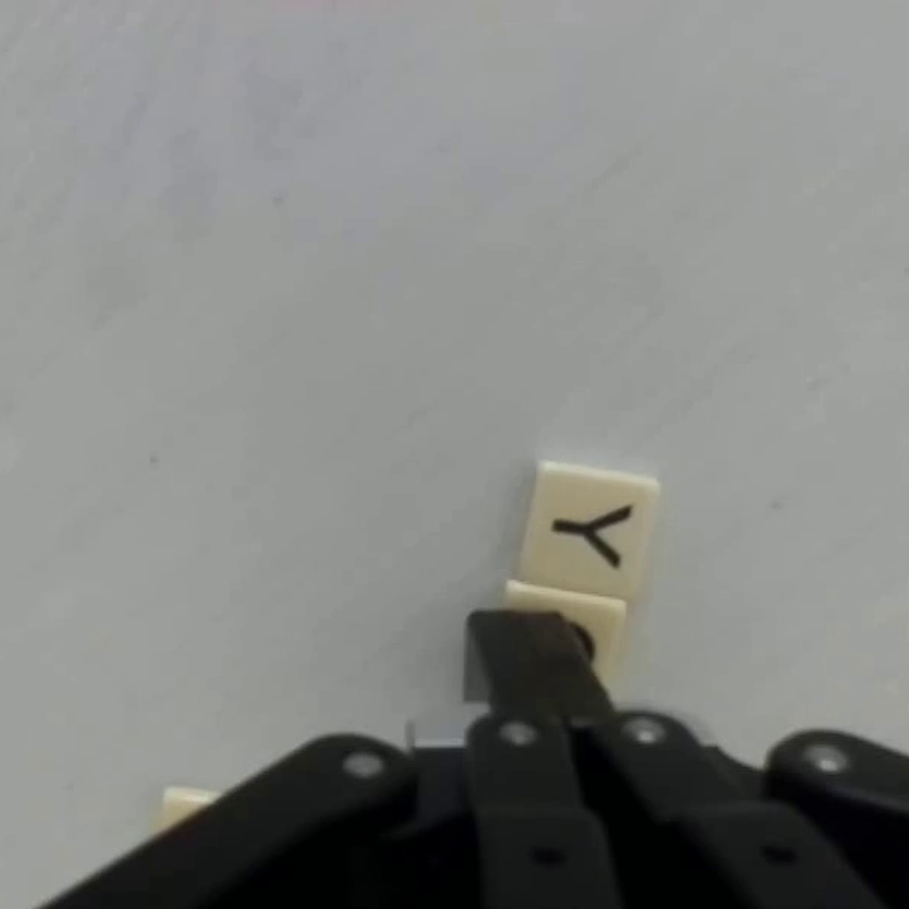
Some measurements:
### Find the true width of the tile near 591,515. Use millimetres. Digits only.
18

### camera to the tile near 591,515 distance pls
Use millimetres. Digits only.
168

